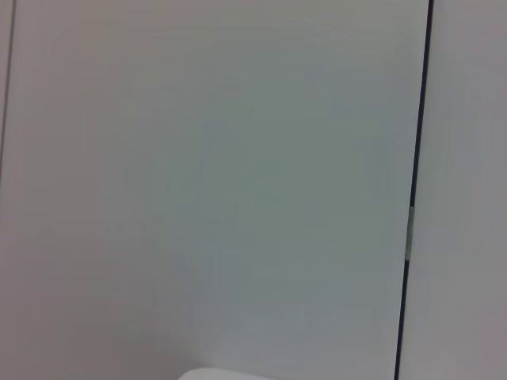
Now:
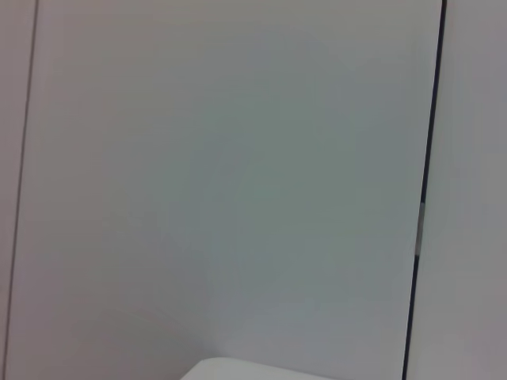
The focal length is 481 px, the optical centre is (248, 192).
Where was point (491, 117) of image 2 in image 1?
[480, 119]
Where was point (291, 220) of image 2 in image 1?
[279, 226]
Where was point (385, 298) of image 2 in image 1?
[375, 305]
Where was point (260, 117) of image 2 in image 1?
[246, 121]
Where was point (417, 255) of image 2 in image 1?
[407, 260]
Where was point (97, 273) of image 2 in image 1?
[81, 282]
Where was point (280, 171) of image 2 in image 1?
[267, 176]
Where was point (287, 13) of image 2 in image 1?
[272, 14]
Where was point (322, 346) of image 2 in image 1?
[311, 354]
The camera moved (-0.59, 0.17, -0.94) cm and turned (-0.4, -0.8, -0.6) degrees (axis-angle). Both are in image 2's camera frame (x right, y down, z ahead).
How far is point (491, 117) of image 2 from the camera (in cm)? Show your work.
Same point in image 1: (480, 119)
Lens distortion: small
Without the rotation = (480, 119) rotated by (0.4, 0.8, 0.6) degrees = (489, 118)
Parallax in x = 489 - 491 = -2 px, too small to triangulate
Depth by eye ≈ 39.5 cm
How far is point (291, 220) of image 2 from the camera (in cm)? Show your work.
Same point in image 1: (279, 226)
Lens distortion: small
Without the rotation = (279, 226) rotated by (0.4, 0.8, 0.6) degrees = (285, 223)
Parallax in x = 285 - 291 = -6 px, too small to triangulate
Depth by eye ≈ 44.2 cm
